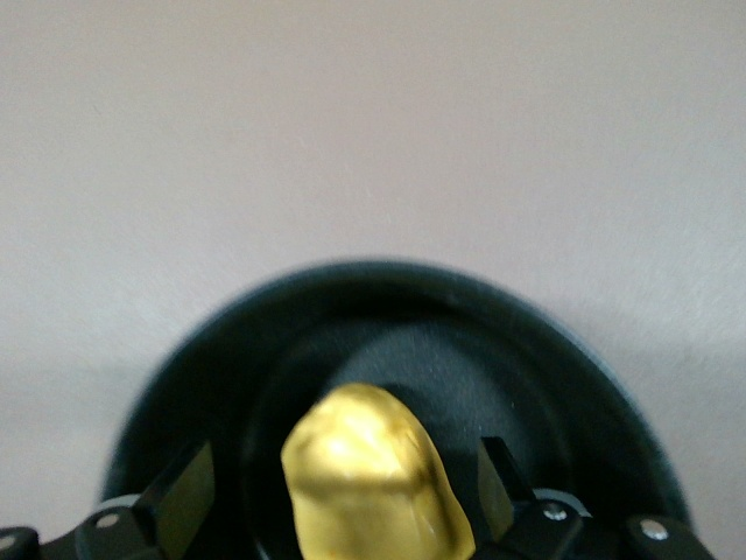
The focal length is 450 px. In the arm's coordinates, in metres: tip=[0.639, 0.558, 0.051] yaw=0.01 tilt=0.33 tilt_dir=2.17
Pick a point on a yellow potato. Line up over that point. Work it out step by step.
Yellow potato: pixel (374, 474)
Where the gripper would land: (346, 446)
Offset right in the picture ≈ 0.012 m
Offset up in the picture ≈ -0.008 m
Picture right, in the arm's axes = (cos(yaw), sin(yaw)) = (cos(0.01), sin(0.01)) = (1.000, 0.010)
Picture up, in the arm's axes = (-sin(yaw), cos(yaw)) = (-0.010, 1.000)
Move = offset right × picture right + offset up × picture up = 0.012 × (1.000, 0.010) + (-0.008) × (-0.010, 1.000) = (0.012, -0.008) m
New position = tip + move = (0.639, 0.558) + (0.012, -0.008) = (0.651, 0.550) m
Length of the move = √(0.012² + (-0.008)²) = 0.014 m
Lined up already (within 0.02 m)? 0.014 < 0.02, so yes
